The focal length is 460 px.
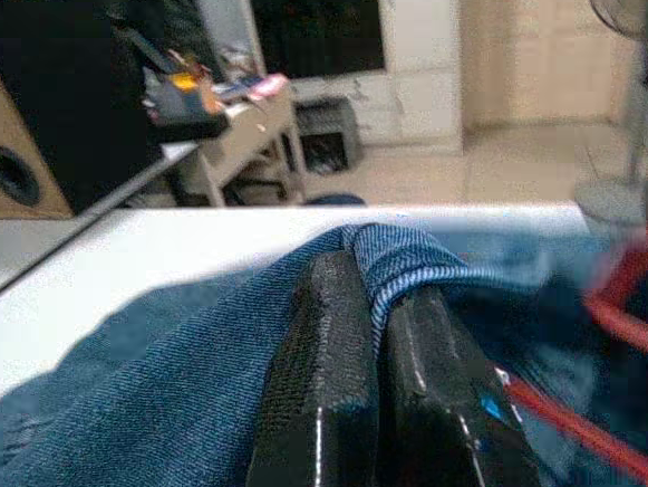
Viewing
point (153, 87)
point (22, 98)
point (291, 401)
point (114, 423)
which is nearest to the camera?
point (291, 401)

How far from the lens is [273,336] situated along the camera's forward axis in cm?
9.9

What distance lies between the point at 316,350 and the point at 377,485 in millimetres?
20

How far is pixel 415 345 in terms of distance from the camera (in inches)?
2.56

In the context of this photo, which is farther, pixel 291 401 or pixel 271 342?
pixel 271 342

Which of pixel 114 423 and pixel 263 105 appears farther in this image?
pixel 263 105

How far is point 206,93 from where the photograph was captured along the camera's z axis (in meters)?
1.113

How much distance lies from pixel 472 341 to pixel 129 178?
87.4 cm

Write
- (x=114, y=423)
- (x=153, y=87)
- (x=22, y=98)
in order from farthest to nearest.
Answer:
(x=153, y=87), (x=22, y=98), (x=114, y=423)

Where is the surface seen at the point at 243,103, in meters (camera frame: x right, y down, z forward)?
(-0.213, -0.372, 1.209)

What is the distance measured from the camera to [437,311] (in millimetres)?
71

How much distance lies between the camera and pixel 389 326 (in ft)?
0.234

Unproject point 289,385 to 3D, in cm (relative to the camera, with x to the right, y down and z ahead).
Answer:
(-0.5, 1.9, 6.1)

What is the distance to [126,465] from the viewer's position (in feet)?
0.298

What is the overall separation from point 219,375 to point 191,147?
0.955m

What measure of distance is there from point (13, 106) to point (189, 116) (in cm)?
41.3

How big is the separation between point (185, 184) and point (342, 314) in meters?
1.056

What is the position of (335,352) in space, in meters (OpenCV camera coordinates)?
(0.002, 0.015, 0.062)

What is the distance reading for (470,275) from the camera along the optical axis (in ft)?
0.281

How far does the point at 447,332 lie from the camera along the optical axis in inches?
2.65

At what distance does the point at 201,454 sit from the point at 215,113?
988 millimetres

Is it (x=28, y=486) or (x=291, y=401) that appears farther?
(x=28, y=486)

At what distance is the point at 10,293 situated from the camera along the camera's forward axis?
581 millimetres
